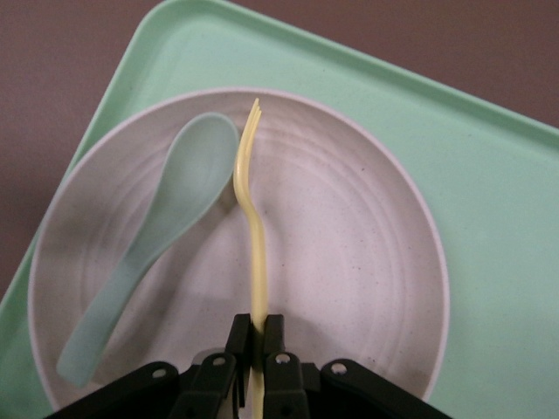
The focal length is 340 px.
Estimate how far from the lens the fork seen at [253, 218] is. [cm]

16.6

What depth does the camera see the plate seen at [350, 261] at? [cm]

17.7

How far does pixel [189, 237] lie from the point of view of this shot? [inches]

7.3

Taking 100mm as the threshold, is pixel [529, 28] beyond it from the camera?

yes

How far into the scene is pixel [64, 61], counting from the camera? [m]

0.204

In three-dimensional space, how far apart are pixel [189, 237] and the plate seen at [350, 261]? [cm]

8.7

